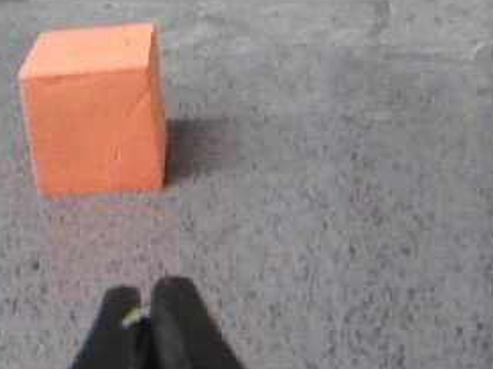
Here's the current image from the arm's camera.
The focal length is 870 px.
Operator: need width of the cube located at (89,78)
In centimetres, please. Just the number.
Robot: 6
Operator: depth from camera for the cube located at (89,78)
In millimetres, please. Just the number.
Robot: 389
